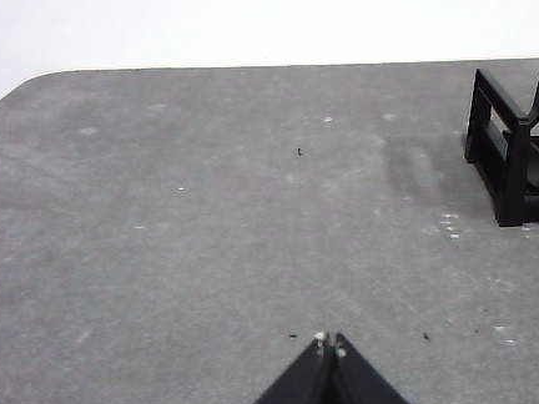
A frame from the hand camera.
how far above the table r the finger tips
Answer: ~11.4 cm
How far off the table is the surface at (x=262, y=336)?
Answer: ~0.0 cm
